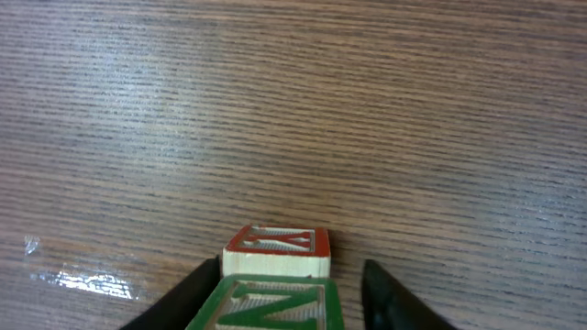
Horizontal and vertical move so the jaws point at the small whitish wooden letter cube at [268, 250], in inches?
left: 0.2 / up: 0.6

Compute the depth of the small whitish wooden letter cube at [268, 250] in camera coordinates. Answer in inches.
3.2

